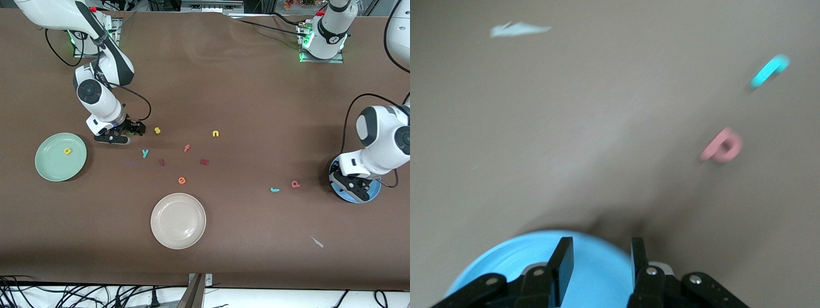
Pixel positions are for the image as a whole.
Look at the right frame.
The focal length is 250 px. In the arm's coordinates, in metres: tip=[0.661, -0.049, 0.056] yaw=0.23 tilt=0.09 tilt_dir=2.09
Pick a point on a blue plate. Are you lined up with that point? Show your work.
Blue plate: pixel (506, 263)
Spot straight below the gripper: (607, 224)
Gap right in the picture ~ -0.091 m
Gap up in the picture ~ -0.032 m
Picture right, in the arm's axes = (cos(yaw), sin(yaw)) = (cos(0.23), sin(0.23)) = (0.974, 0.228)
Picture up, in the arm's axes = (-sin(yaw), cos(yaw)) = (-0.228, 0.974)
Move = gap right * picture right + gap up * picture up = -0.091 * (0.974, 0.228) + (-0.032) * (-0.228, 0.974) = (-0.081, -0.052) m
Target = tip + move = (0.661, -0.049) + (-0.081, -0.052) = (0.580, -0.101) m
Distance to move = sqrt((-0.081)**2 + (-0.052)**2) = 0.096 m
Lined up (within 0.02 m)? 0.096 >= 0.02, so no
